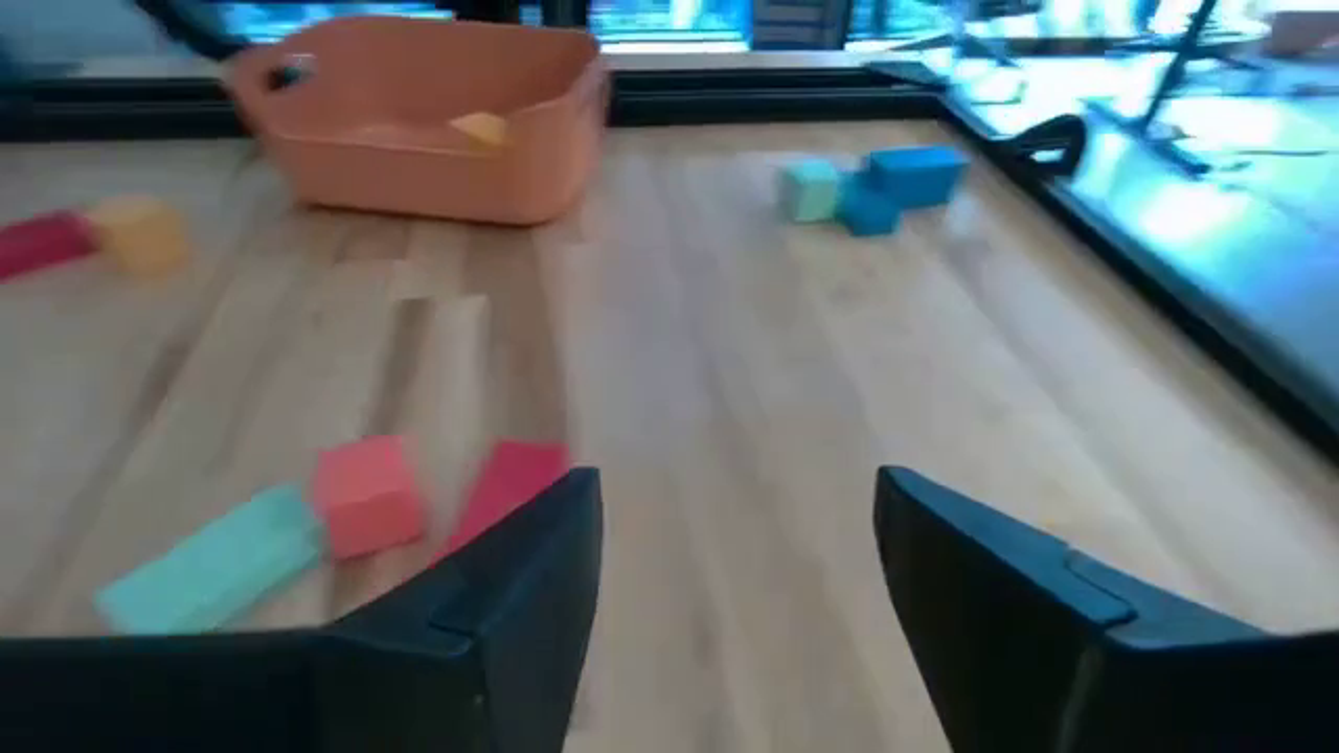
Need the closer of the red bar block located at x=365, y=488 and the light green block located at x=810, y=176 to the camera.
A: the red bar block B: the light green block

A: the red bar block

Tell me the distance from the camera to the small yellow block located at x=137, y=222.
A: 56.2 cm B: 35.1 cm

B: 35.1 cm

Could a parallel gripper set to 9 cm close around the light green block located at x=810, y=176?
A: No B: Yes

B: Yes

